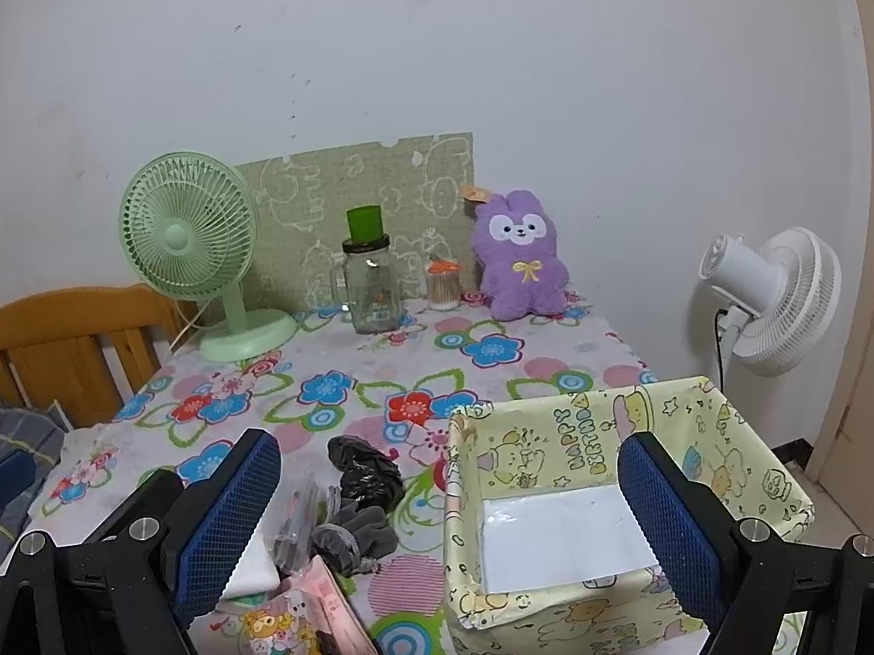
Which edge of the image, left or right, should be trimmed inward to remove the green desk fan while keeping the green lid?
left
Which direction should a lid resting on the green lid be shifted in the image to cover the purple plush rabbit instead, right or left?
right
Suppose the picture is rotated 270 degrees counterclockwise. Is the green desk fan then in the top or bottom half?
top
